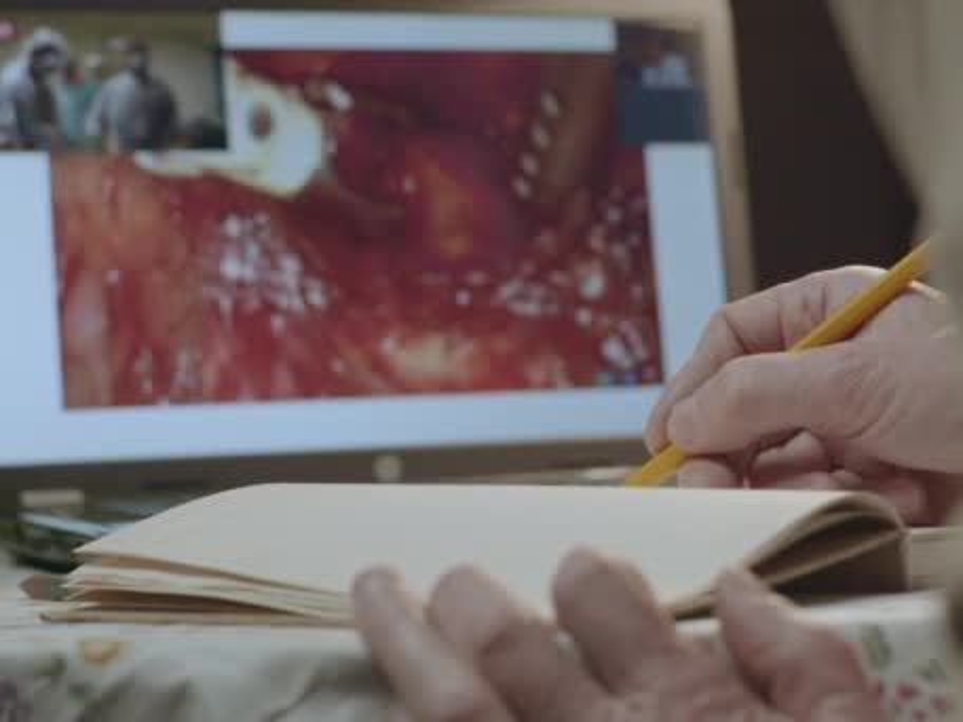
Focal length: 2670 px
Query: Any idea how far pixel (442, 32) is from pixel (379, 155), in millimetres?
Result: 65 mm.
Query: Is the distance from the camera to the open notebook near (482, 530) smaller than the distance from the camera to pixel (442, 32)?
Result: Yep.
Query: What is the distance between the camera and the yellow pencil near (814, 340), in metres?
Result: 0.84 m.
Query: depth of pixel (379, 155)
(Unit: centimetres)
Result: 111 cm.
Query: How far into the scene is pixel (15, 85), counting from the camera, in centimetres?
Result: 108 cm.
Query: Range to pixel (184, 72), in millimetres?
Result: 1095 mm.
